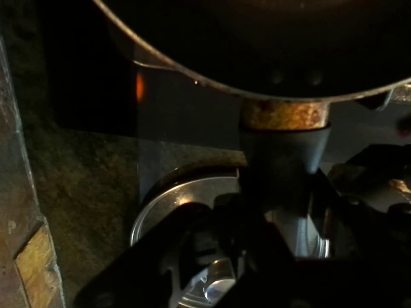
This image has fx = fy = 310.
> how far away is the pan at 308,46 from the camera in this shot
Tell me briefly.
0.142 m from the camera.
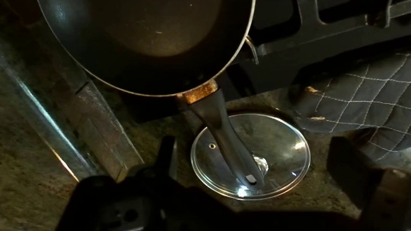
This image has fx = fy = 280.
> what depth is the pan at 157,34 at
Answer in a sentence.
The depth is 0.316 m.
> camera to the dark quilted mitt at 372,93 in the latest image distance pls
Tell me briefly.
Somewhere near 0.356 m.
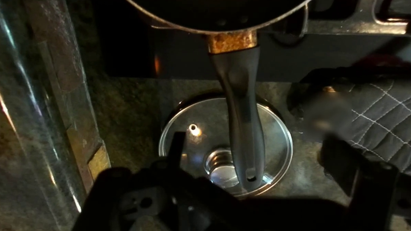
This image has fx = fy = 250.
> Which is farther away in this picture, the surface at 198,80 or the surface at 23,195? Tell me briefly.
The surface at 198,80, I'd say.
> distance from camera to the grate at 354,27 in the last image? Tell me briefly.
0.249 m from the camera.
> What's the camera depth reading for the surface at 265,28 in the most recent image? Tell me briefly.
Around 0.257 m.
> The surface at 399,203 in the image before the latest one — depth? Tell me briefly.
About 0.092 m.
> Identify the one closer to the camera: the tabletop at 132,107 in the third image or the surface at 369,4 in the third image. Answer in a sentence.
That would be the surface at 369,4 in the third image.
